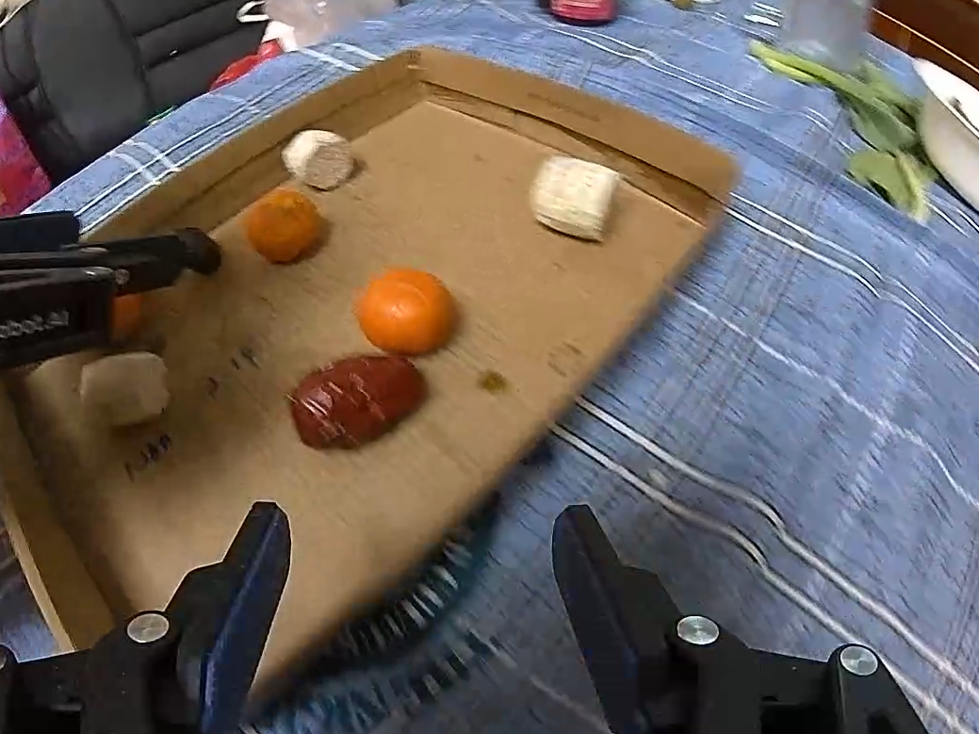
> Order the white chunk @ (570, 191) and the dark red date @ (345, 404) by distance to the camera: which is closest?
the dark red date
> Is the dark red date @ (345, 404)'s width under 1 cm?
No.
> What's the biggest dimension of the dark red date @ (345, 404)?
Maybe 4 cm.
